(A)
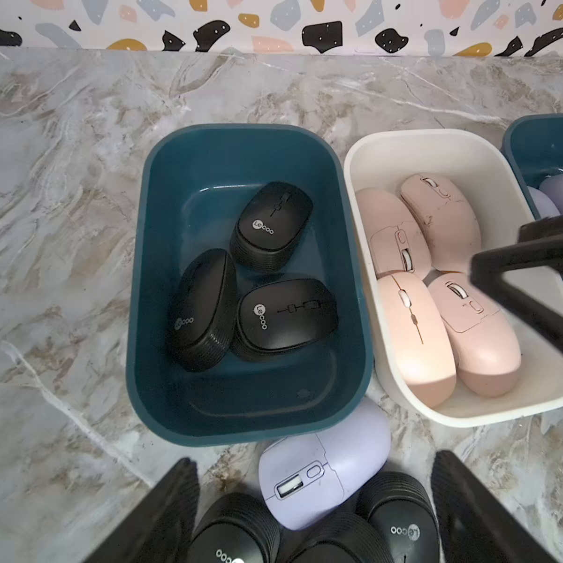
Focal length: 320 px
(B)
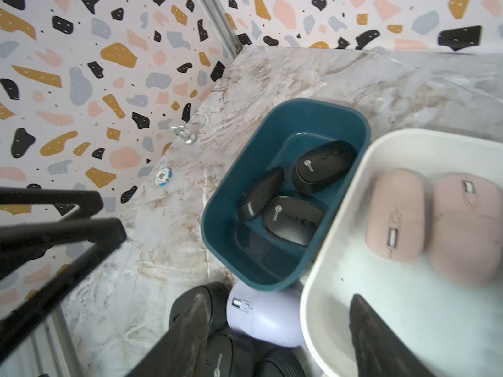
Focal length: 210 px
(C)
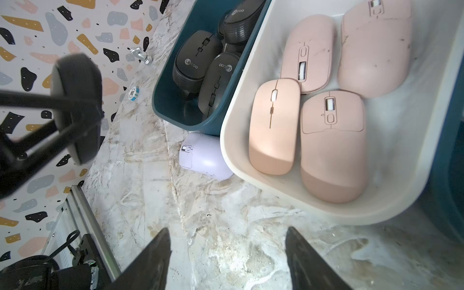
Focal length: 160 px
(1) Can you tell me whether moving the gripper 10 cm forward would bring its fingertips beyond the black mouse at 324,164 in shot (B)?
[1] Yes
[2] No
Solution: [2]
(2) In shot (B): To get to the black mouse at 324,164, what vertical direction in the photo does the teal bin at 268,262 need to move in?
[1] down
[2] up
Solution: [2]
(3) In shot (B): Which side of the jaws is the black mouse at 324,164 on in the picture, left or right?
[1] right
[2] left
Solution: [1]
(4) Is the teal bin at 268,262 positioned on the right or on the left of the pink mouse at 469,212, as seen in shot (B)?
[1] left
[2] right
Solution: [1]
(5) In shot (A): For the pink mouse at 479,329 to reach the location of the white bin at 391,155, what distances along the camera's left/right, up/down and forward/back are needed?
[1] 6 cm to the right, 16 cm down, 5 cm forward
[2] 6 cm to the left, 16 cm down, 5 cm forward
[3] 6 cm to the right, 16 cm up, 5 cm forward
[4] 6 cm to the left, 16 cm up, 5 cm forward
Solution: [4]
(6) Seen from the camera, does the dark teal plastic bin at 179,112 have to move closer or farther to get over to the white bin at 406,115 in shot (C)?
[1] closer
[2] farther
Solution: [1]
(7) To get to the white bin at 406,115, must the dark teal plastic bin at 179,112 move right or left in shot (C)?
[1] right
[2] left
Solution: [1]
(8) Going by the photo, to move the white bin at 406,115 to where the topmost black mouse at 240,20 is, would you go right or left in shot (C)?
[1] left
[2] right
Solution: [1]
